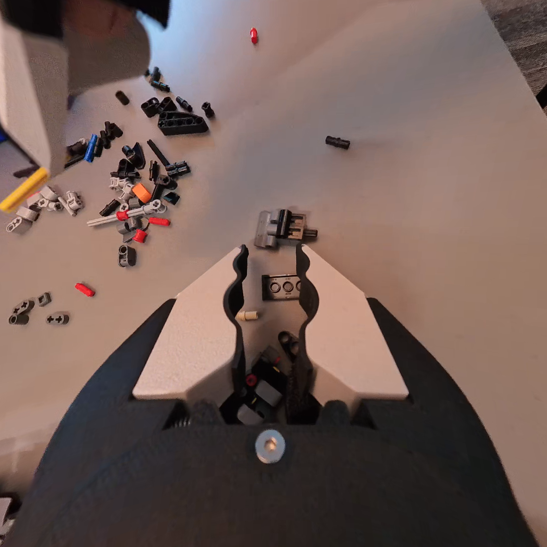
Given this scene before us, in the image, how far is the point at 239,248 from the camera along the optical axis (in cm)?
13.0

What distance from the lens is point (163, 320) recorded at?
0.083m

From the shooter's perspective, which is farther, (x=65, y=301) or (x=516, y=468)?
(x=65, y=301)

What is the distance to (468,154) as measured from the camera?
15.4cm

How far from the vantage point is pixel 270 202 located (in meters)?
0.171

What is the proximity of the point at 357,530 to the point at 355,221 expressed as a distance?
0.472 ft

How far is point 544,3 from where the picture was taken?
38.82 inches

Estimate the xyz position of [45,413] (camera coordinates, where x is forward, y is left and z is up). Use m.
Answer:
(0.165, 0.152, -0.094)

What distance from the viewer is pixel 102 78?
0.105 m

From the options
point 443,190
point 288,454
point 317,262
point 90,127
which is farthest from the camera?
point 90,127

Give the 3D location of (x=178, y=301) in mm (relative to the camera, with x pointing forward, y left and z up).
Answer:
(92, 35, -11)

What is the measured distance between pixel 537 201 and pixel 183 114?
24.0 centimetres

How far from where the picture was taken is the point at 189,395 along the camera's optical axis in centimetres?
6.2

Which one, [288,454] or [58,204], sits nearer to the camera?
[288,454]

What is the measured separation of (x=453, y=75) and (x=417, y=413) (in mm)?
216

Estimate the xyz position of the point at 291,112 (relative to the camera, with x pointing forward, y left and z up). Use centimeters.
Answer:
(18.4, -1.4, 11.9)

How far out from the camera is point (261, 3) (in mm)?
215

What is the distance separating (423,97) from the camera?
0.168 meters

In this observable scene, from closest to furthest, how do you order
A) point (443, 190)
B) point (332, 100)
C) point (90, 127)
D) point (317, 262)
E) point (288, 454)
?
1. point (288, 454)
2. point (317, 262)
3. point (443, 190)
4. point (332, 100)
5. point (90, 127)

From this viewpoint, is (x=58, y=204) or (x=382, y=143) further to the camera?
(x=58, y=204)

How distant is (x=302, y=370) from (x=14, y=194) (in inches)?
5.96

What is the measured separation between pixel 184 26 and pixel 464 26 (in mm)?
227

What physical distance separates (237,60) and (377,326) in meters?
0.238
